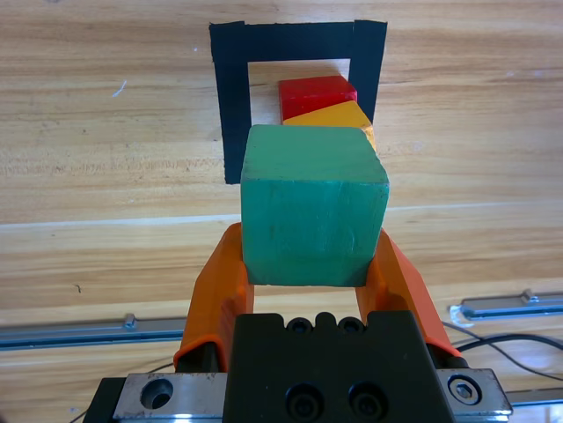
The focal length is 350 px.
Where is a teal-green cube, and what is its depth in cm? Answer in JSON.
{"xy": [315, 182], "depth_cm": 9.7}
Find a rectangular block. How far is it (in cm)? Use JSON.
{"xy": [308, 94], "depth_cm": 18.3}
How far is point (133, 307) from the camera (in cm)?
31.6
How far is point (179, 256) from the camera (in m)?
0.287
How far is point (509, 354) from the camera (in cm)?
40.7
